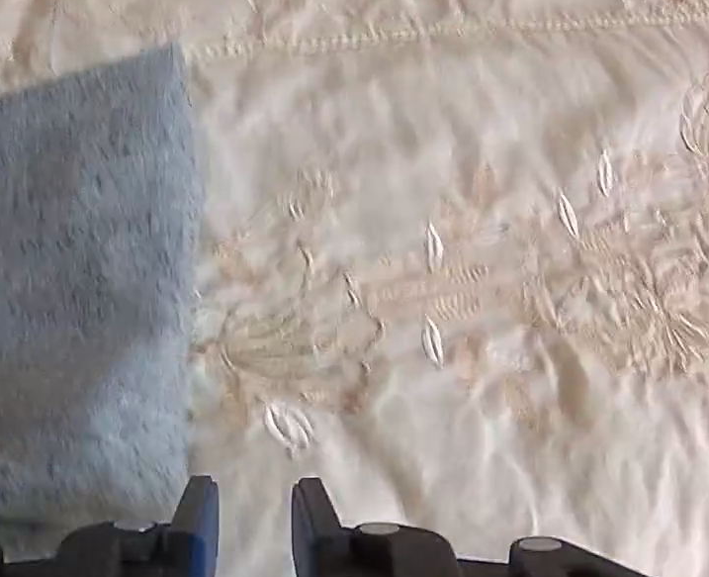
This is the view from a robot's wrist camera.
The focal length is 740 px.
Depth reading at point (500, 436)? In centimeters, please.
~22 cm.

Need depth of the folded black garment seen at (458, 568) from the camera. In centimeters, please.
I can't find the folded black garment in this picture.

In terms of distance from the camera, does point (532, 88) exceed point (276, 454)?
Yep.

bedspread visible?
Yep.

